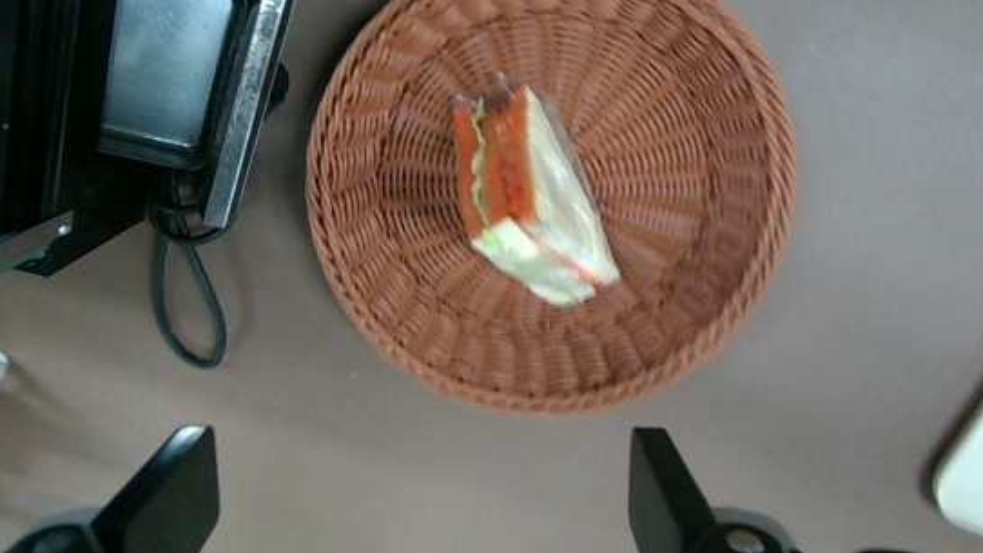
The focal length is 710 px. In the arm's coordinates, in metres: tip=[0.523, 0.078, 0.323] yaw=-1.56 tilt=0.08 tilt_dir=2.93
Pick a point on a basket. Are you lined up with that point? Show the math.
Basket: at (695, 78)
Spot straight below the gripper: (463, 215)
Gap right in the image ≈ 0.142 m
Gap up in the image ≈ 0.064 m
Image right, in the arm's axes = (cos(yaw), sin(yaw)) = (cos(-1.56), sin(-1.56)) = (0.011, -1.000)
Image up, in the arm's axes = (-sin(yaw), cos(yaw)) = (1.000, 0.011)
Move = gap right × image right + gap up × image up = 0.142 × (0.011, -1.000) + 0.064 × (1.000, 0.011) = (0.066, -0.141) m
Goal = tip + move = (0.523, 0.078) + (0.066, -0.141) = (0.589, -0.063) m
Length of the move = √(0.066² + (-0.141)²) = 0.156 m
Lined up (within 0.02 m)? 0.156 ≥ 0.02, so no
